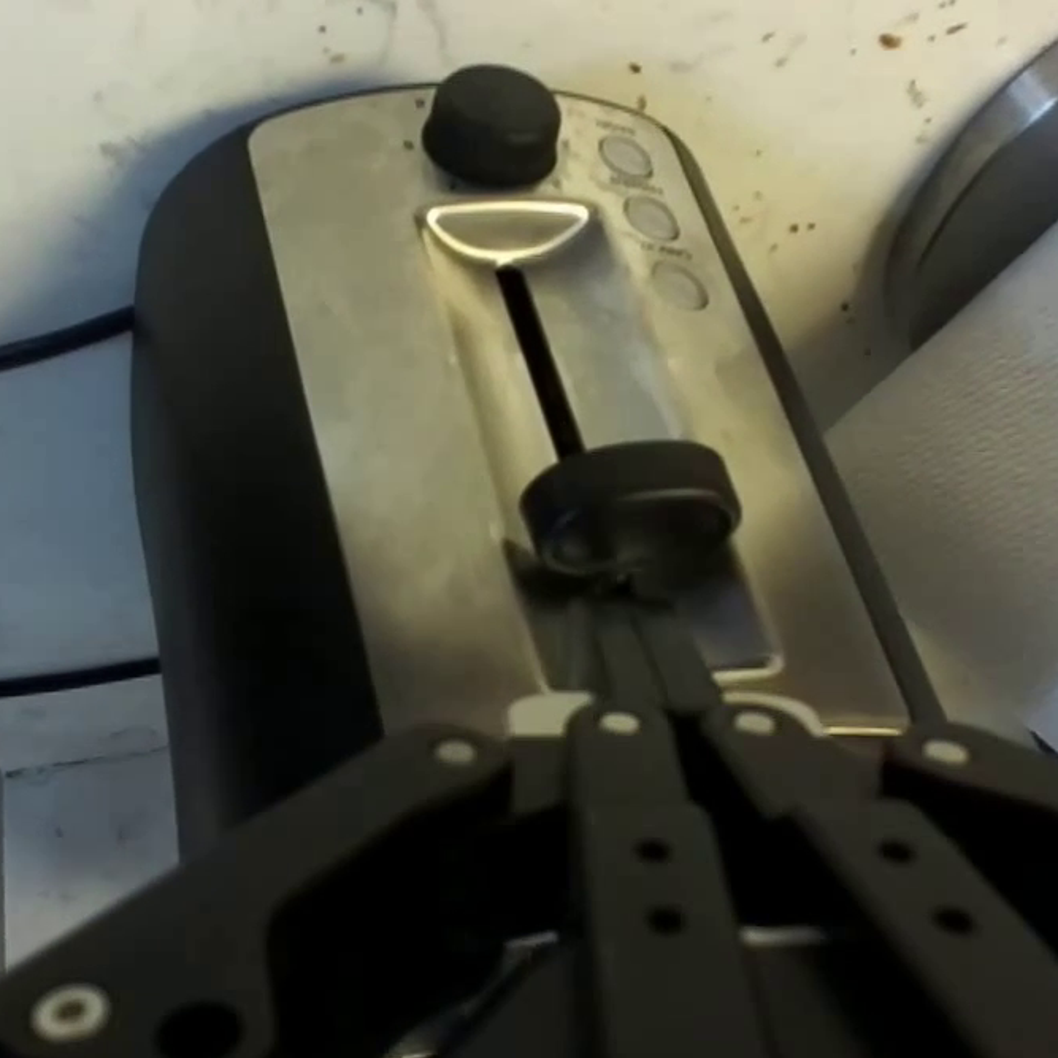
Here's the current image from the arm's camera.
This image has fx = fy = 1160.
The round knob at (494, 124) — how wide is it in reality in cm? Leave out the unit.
2.8

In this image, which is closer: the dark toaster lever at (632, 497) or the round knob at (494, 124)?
dark toaster lever

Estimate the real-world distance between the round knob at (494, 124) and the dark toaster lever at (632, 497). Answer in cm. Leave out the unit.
9.6

